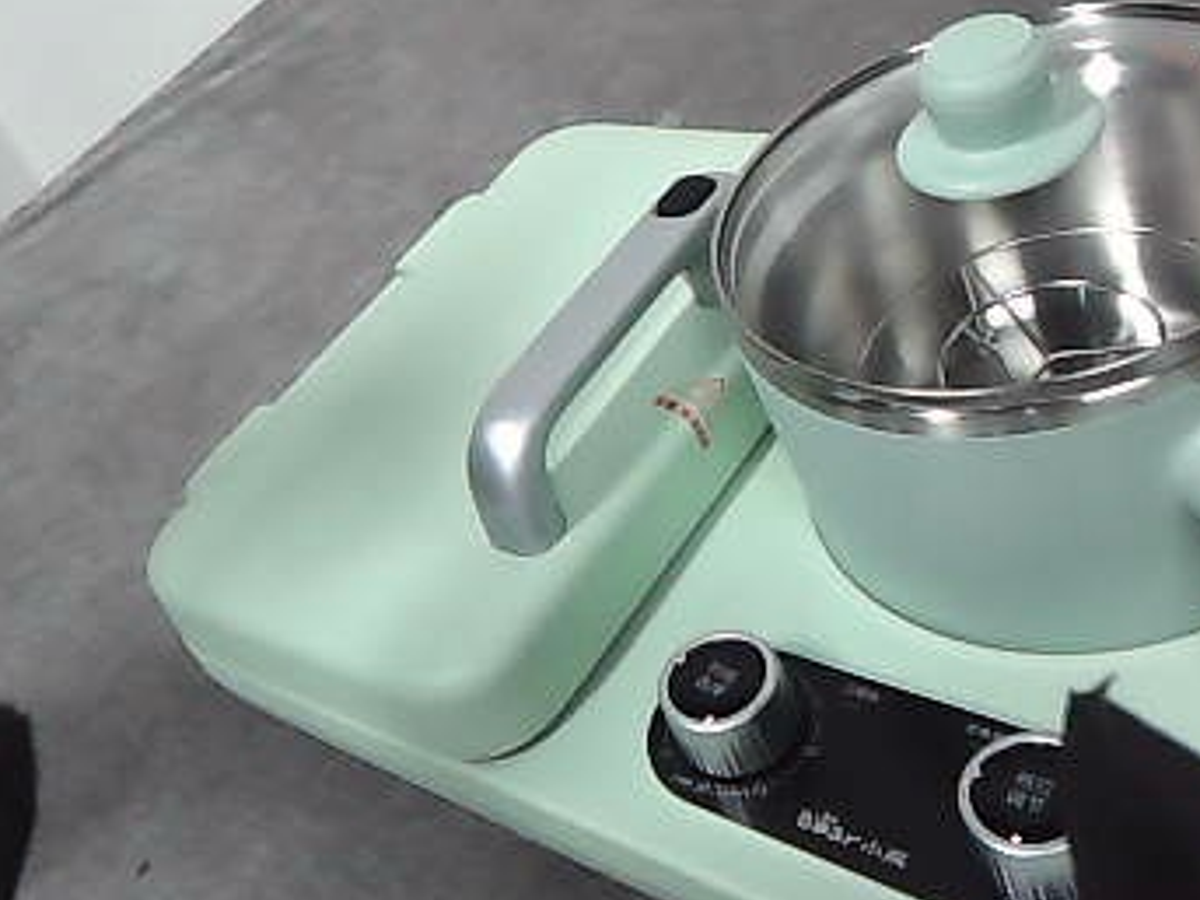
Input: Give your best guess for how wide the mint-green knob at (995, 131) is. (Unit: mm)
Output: 41 mm.
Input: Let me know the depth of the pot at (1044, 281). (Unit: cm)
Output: 39.0 cm.
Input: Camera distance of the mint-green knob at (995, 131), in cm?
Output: 37.4 cm.
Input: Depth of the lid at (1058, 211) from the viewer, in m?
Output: 0.385 m.
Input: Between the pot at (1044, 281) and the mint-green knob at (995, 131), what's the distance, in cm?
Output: 4.2 cm.
